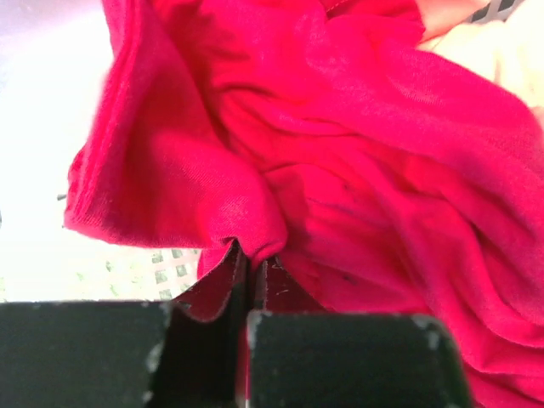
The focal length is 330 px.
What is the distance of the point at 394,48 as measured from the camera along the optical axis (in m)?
0.107

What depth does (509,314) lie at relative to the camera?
0.334ft

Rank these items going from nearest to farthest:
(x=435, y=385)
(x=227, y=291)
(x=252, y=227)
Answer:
1. (x=435, y=385)
2. (x=227, y=291)
3. (x=252, y=227)

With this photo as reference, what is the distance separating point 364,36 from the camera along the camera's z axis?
108 mm

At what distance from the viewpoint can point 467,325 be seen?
10.9 centimetres

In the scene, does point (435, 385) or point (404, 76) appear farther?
point (404, 76)

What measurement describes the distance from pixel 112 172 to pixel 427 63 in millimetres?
101

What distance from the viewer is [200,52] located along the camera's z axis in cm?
11.8

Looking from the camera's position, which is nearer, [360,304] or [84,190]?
[84,190]

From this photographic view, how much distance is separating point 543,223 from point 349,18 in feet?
0.274

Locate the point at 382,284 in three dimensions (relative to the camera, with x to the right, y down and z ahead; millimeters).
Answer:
(40, 28, 120)

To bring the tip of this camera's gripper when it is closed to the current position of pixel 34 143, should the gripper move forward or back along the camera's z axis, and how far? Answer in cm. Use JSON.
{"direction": "forward", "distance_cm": 7.0}

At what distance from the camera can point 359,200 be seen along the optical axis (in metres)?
0.115

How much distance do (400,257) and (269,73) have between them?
0.078 meters

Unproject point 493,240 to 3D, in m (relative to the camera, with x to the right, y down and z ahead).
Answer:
(0.067, 0.010, 0.099)

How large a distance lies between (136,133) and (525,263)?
12.2 centimetres

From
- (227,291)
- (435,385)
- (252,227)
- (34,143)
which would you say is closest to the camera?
(435,385)

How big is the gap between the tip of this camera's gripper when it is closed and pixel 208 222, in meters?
0.039

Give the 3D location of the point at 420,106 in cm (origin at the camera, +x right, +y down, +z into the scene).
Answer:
(4.5, -3.0, 9.9)

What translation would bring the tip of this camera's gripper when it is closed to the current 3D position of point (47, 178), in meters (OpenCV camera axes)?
(-0.154, -0.037, 0.086)

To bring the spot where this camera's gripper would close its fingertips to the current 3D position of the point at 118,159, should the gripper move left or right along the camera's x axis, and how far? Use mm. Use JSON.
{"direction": "left", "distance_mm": 39}

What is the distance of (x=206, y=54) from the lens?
0.386 ft

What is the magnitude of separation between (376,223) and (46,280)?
249mm

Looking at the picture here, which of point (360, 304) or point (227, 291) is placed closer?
point (227, 291)

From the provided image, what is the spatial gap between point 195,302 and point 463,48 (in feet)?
0.409

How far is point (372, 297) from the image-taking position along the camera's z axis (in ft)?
0.412

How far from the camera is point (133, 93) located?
9.7cm
